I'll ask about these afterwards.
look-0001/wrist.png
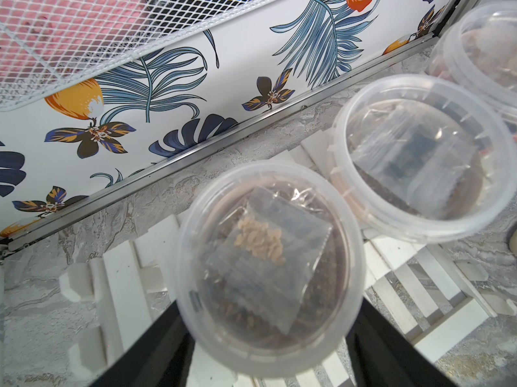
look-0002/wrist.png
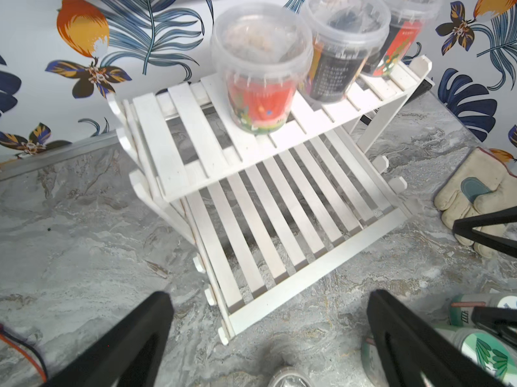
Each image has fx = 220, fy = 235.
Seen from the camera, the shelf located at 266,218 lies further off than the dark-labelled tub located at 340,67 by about 159 millimeters.
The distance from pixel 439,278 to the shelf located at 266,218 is 368 millimeters.
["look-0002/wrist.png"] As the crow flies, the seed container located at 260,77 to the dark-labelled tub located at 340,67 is 78 millimeters.
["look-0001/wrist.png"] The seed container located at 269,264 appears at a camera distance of 81 millimeters.
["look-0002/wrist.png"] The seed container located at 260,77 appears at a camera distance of 126 millimeters.
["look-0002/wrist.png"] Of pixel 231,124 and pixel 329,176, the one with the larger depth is pixel 329,176.
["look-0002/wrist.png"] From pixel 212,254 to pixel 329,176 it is 212 millimeters.
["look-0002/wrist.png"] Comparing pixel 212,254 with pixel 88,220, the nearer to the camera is pixel 212,254.
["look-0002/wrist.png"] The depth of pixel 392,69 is 212 millimeters.
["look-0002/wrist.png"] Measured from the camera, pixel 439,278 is 407 millimeters away.
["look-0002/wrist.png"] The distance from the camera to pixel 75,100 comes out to 451 millimeters.
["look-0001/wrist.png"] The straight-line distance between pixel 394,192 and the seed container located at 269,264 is 56 millimeters.
